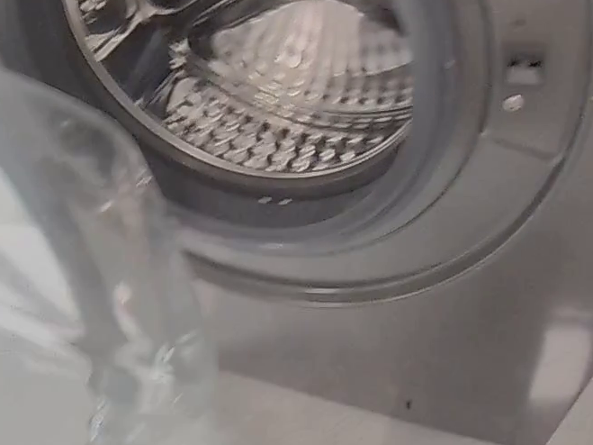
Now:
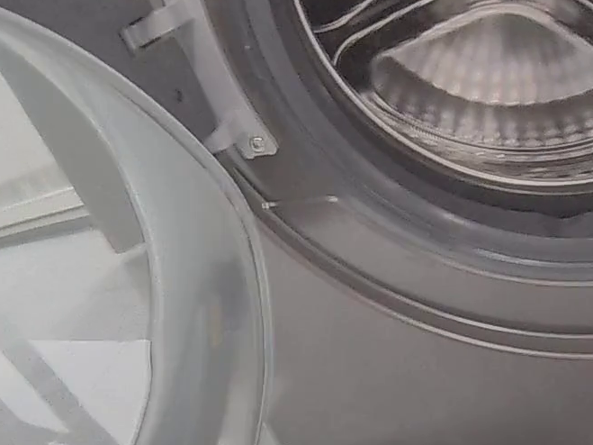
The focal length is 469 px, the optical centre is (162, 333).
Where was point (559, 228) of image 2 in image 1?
[261, 215]
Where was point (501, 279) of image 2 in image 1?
[225, 246]
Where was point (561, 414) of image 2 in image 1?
[301, 337]
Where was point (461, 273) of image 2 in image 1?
[200, 240]
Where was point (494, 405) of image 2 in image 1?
[257, 325]
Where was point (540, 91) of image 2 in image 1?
[351, 68]
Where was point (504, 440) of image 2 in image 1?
[275, 350]
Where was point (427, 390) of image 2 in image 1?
[212, 310]
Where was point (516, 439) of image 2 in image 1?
[282, 350]
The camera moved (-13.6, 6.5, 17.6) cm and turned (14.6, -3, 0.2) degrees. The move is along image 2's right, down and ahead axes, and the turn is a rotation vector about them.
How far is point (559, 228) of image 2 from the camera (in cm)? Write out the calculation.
Same point in image 1: (261, 215)
Lens distortion: too large to triangulate
Depth ≈ 23.2 cm
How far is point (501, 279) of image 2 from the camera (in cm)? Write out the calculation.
Same point in image 1: (225, 246)
Lens distortion: too large to triangulate
Depth ≈ 26.0 cm
